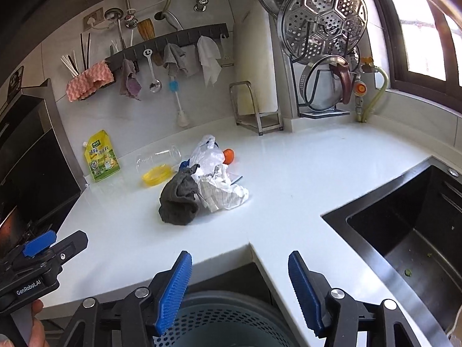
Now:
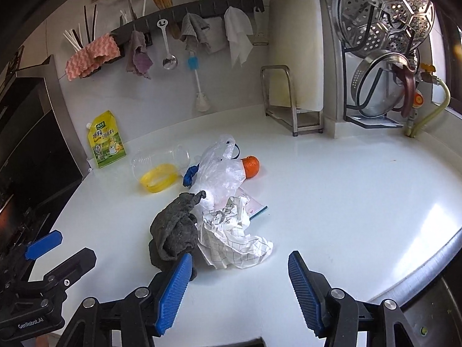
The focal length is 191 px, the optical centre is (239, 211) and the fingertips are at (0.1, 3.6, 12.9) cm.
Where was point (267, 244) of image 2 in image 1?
[244, 190]
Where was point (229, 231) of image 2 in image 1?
[217, 182]
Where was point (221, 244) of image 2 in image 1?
[213, 187]
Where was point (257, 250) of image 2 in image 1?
[238, 191]
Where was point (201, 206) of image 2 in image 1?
[196, 175]
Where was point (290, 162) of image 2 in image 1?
[257, 151]
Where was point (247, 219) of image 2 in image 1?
[229, 180]
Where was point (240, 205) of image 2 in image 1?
[223, 169]
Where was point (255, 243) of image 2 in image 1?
[235, 188]
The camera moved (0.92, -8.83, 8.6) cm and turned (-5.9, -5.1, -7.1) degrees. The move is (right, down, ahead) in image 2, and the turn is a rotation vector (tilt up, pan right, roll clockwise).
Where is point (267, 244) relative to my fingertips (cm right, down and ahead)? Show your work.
Same point in image 1: (244, 190)
Lens distortion: small
Without the rotation = (244, 190) rotated by (5.9, 5.1, 7.1) degrees = (265, 171)
Parallax in y = 171 - 244 = -73 px
Pixels from centre = 171 - 211 = -40 px
Depth = (focal length · move down - pixels from centre · move ahead) / parallax = (191 · (-8.83) - (-40) · 8.6) / (-73) = (-1686.53 - (-344)) / (-73) = -1342.53 / (-73) = 18.4 cm
Right of the camera = (x - centre x) · depth / focal length = (267 - 239) · 18.4 / 191 = 2.7 cm
Down from the camera = (y - centre y) · depth / focal length = (244 - 211) · 18.4 / 191 = 3.2 cm
Offset = (right, down, depth) - fingertips = (2.7, 3.2, 18.4) - (0.1, 3.6, 12.9) = (2.6, -0.4, 5.5) cm
Between the fingers? no
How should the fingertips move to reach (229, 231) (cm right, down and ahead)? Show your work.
Same point in image 1: (217, 182)
Lens distortion: small
Without the rotation = (217, 182) rotated by (5.9, 5.1, 7.1) degrees = (239, 160)
Parallax in y = 160 - 231 = -71 px
Pixels from centre = 160 - 211 = -51 px
Depth = (focal length · move down - pixels from centre · move ahead) / parallax = (191 · (-8.83) - (-51) · 8.6) / (-71) = (-1686.53 - (-438.6)) / (-71) = -1247.93 / (-71) = 17.6 cm
Right of the camera = (x - centre x) · depth / focal length = (229 - 239) · 17.6 / 191 = -0.9 cm
Down from the camera = (y - centre y) · depth / focal length = (231 - 211) · 17.6 / 191 = 1.8 cm
Offset = (right, down, depth) - fingertips = (-0.9, 1.8, 17.6) - (0.1, 3.6, 12.9) = (-1.0, -1.8, 4.7) cm
Between the fingers? no
